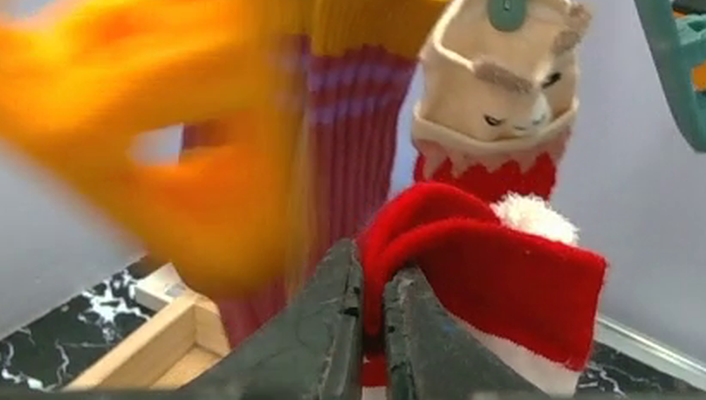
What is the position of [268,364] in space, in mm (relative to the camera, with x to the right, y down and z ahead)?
(-10, 19, 87)

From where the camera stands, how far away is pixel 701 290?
65.6cm

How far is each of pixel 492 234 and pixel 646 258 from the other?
0.596m

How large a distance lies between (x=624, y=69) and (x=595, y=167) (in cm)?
9.7

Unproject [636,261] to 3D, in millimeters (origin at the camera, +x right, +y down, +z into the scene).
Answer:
(266, 58, 684)

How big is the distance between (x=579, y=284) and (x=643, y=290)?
1.981 feet

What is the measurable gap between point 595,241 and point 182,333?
387mm

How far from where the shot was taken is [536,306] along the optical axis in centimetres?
13.9

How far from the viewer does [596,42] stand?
0.626m

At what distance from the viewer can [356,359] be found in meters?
0.101

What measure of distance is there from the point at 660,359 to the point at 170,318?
429 millimetres

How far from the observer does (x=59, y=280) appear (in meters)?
0.655

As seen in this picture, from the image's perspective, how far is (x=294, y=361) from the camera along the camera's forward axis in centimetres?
8.9

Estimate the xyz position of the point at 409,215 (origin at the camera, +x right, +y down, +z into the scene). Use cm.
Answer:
(1.1, 0.3, 13.7)

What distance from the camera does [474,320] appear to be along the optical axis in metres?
0.142

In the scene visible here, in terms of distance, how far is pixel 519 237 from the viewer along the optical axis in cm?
13.7

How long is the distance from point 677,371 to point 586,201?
0.560 feet

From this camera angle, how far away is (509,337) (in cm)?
14.2
